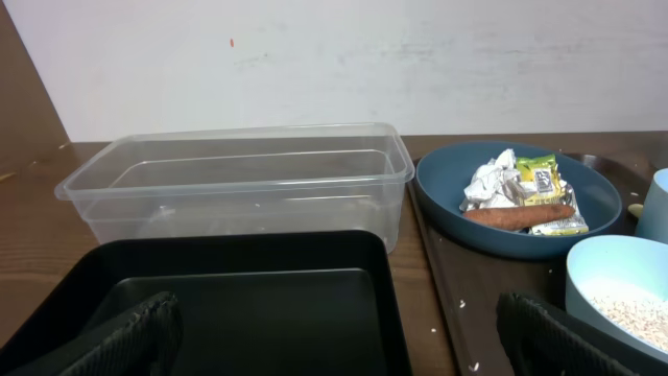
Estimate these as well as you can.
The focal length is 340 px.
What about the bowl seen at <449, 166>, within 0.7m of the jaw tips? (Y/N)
Y

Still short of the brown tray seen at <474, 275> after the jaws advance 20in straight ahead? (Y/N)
N

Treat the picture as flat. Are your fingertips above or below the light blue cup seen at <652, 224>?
below

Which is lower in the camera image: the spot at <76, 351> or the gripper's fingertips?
the spot at <76, 351>

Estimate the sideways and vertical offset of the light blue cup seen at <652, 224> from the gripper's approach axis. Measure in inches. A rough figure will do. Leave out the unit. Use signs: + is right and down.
+11, +3

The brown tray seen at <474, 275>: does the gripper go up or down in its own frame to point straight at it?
down

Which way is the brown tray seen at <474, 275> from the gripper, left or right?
right

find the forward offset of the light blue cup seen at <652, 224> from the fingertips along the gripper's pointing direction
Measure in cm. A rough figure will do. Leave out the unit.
18

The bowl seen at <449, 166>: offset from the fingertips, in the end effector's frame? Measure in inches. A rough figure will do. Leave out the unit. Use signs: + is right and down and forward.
+6, +4, +14

